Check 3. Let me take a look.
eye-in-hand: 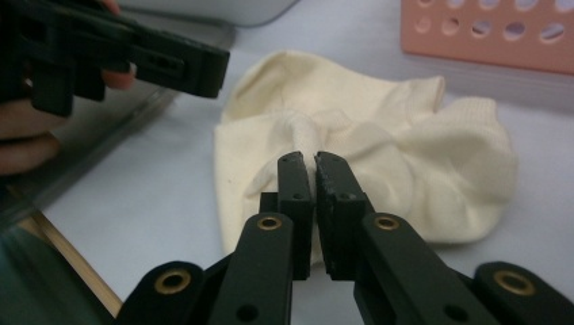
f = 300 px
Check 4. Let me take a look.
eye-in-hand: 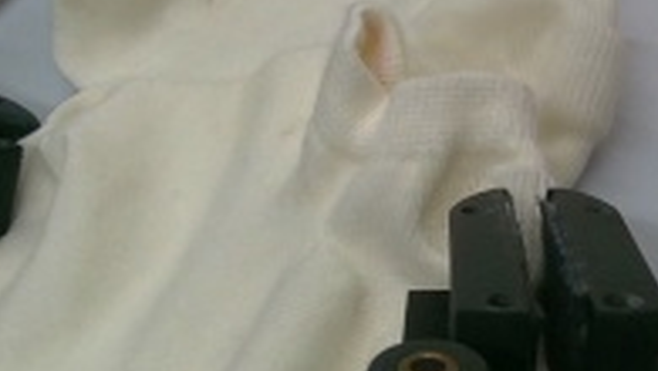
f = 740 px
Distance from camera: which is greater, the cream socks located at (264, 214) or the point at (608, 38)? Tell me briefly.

The cream socks located at (264, 214) is more distant.

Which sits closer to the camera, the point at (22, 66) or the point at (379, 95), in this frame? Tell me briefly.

The point at (379, 95), I think.

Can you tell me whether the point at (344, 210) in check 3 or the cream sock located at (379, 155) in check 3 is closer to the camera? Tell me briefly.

The point at (344, 210) in check 3.

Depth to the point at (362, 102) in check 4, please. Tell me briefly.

11.4 centimetres.

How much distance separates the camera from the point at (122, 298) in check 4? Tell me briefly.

Its depth is about 14.0 centimetres.

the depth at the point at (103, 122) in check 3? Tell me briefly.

I'd say 21.5 centimetres.

